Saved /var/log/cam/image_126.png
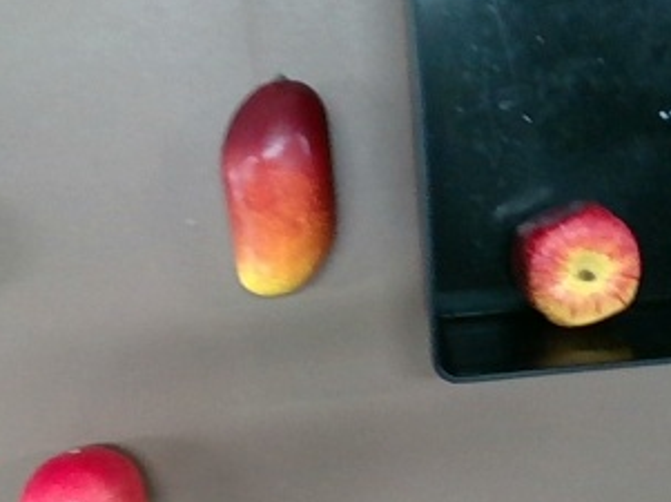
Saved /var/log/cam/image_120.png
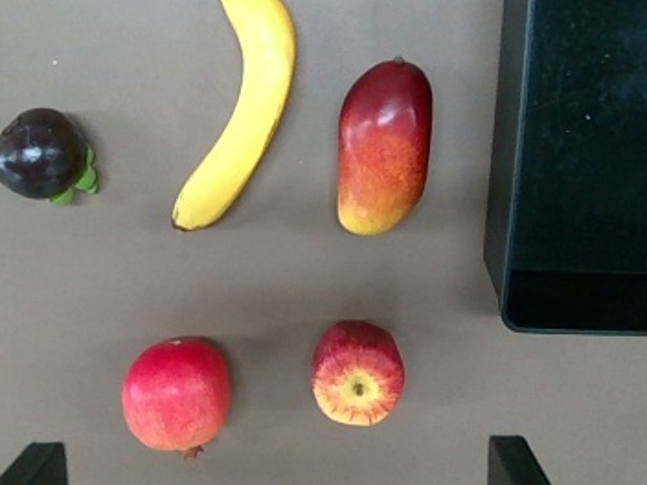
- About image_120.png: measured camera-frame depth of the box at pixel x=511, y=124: 0.440 metres
